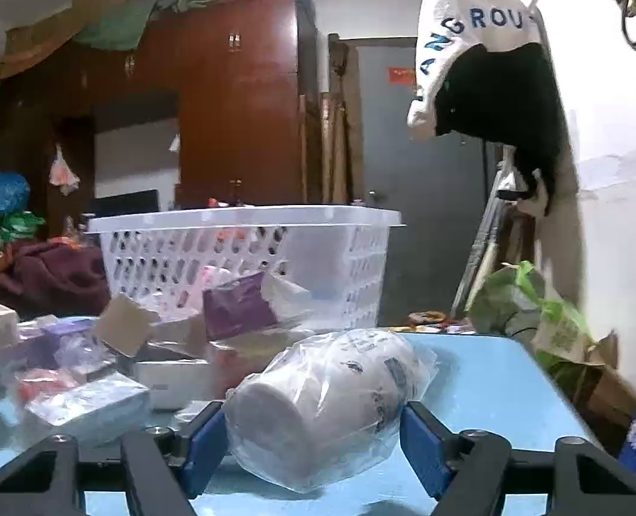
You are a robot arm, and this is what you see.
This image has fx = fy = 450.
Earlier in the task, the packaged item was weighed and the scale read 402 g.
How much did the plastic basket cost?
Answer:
The photo can't tell me what the basket cost.
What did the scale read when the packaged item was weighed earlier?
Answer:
The scale read 402 g.
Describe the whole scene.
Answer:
A two-fingered gripper reaches over a light blue tabletop towards white items wrapped in clear plastic. Small boxes and packages are piled on the left in front of a slotted plastic basket. Behind them are a reddish-brown wooden cabinet, a grey door and a black and white garment hanging by the wall on the right.
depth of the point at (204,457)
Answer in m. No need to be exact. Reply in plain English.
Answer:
The depth is 0.1 m.
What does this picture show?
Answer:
It shows a gripper around a plastic-wrapped white object on a cluttered blue table in a lived-in room.
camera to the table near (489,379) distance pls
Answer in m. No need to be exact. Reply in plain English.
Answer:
Maybe 0.3 m.
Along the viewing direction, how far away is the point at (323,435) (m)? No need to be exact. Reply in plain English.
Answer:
Looks like 0.1 m.
